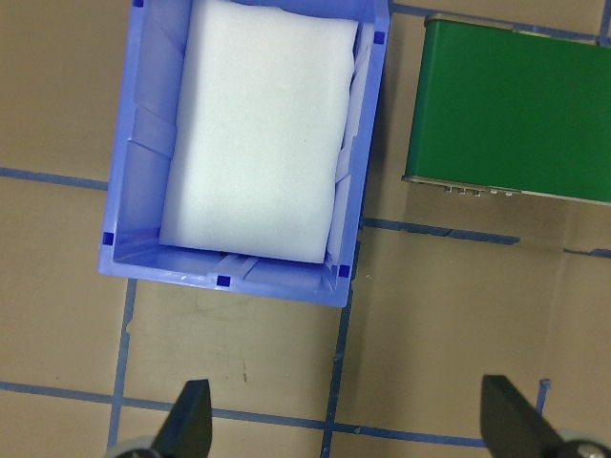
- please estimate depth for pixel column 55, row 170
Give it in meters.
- Pixel column 55, row 170 sits 0.485 meters from the camera.
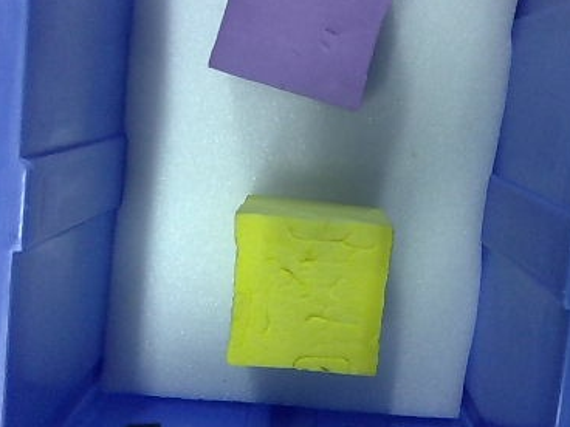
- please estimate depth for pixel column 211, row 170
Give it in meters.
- Pixel column 211, row 170 sits 0.330 meters from the camera.
